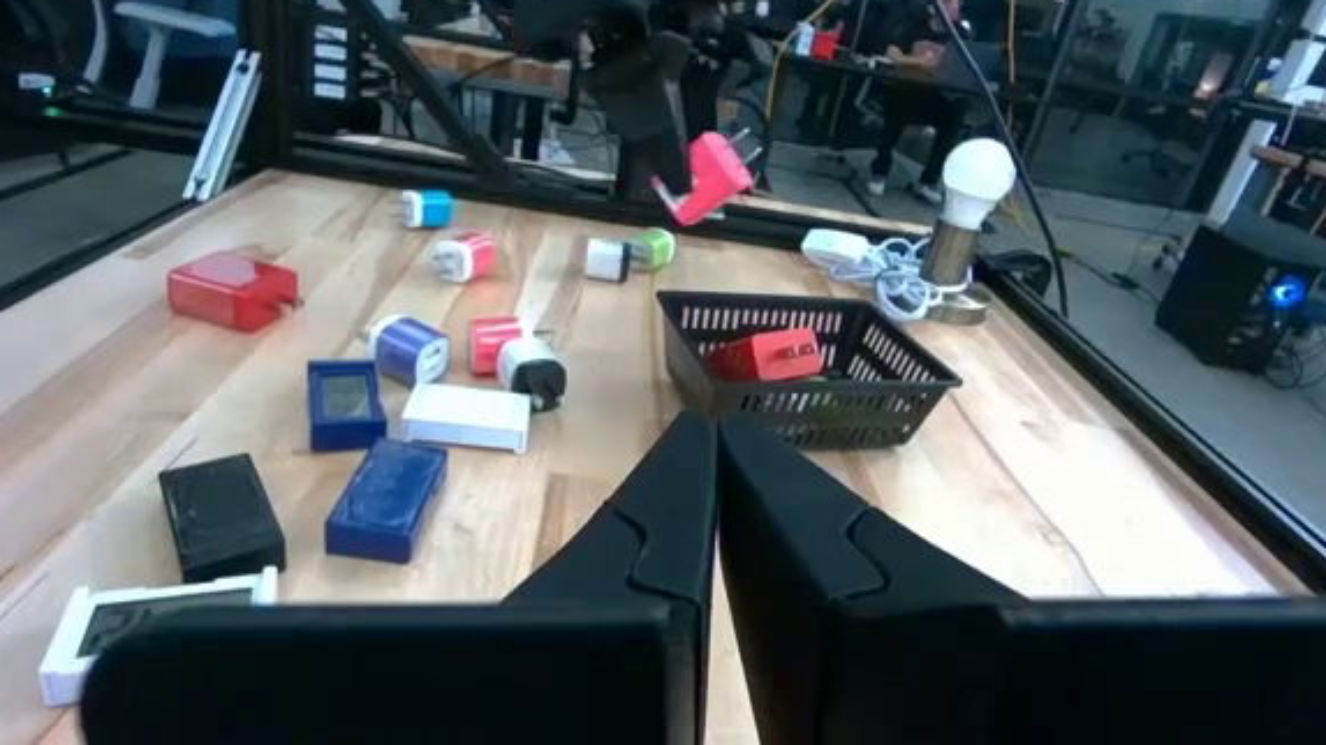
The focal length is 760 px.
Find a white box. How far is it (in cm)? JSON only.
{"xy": [468, 417], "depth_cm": 38.1}
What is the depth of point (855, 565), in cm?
6.4
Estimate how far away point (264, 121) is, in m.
0.689
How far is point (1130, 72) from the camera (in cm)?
409.8
